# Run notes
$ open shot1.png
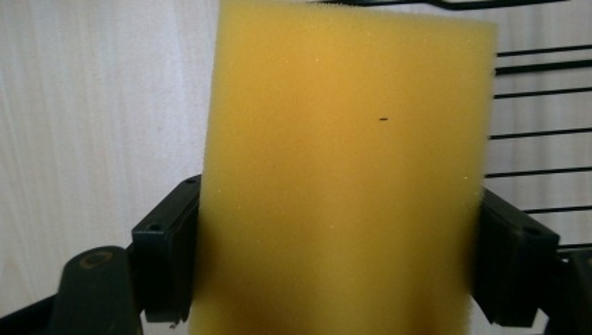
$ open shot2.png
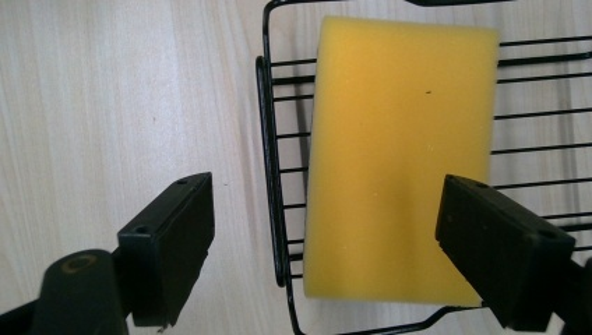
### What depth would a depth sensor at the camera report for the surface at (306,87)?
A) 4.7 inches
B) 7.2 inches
B

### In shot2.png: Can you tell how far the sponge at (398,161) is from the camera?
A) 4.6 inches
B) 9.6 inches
A

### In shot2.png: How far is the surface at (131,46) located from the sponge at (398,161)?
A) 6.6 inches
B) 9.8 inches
A

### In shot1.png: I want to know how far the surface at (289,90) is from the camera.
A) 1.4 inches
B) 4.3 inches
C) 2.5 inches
C

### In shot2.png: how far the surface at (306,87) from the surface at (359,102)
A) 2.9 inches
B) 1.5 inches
A

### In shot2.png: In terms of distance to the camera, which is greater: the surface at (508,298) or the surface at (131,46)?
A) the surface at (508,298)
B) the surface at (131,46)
B

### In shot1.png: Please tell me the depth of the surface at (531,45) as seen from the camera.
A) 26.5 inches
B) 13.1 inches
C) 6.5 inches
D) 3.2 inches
C

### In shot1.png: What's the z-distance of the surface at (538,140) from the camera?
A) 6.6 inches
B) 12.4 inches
A

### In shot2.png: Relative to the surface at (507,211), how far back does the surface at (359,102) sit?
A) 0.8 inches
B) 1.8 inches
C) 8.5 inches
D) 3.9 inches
B

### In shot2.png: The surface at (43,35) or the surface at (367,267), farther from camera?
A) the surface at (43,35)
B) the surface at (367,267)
A

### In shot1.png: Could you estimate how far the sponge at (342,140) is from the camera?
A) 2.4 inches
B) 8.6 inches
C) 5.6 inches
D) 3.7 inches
A

